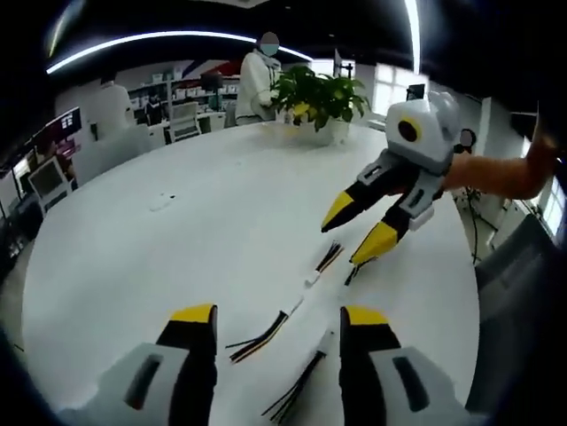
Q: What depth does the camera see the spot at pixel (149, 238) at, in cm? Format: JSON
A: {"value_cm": 24.5}
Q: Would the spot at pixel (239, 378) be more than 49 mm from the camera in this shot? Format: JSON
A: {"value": true}
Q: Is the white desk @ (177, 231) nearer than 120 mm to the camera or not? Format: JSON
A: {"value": false}
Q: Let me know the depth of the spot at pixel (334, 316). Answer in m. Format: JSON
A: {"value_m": 0.167}
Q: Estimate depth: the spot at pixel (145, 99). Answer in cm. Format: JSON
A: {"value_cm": 277.0}
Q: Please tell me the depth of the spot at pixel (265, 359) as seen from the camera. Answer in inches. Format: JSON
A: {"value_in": 5.1}
